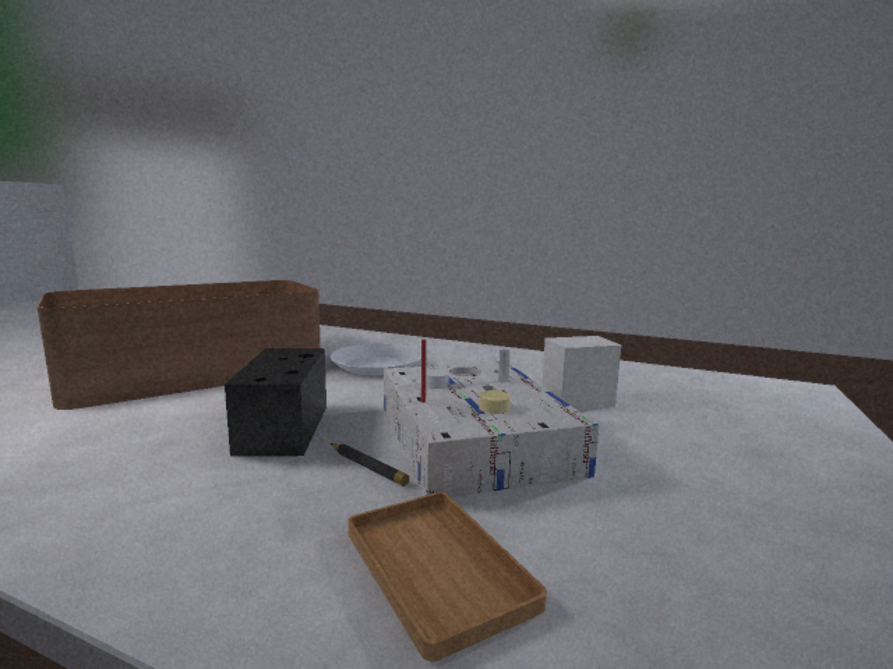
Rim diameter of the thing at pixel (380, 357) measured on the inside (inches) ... 5.2
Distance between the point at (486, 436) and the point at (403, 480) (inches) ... 3.0
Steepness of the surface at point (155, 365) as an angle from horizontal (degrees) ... 90
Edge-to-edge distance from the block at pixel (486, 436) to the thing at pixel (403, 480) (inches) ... 0.3
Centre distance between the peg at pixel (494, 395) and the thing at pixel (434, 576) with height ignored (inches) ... 6.3
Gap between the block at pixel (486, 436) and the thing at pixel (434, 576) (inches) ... 0.3
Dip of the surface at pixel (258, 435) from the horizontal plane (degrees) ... 90
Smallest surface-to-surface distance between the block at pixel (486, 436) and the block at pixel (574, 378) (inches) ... 1.8
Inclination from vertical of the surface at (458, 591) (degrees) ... 90
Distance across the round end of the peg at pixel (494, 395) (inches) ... 1.1
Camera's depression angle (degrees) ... 13
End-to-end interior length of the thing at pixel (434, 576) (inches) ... 4.7
